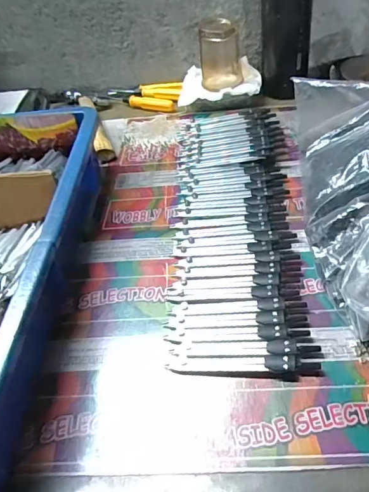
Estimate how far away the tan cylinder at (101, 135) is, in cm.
55.2
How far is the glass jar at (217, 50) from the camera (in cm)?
56.6
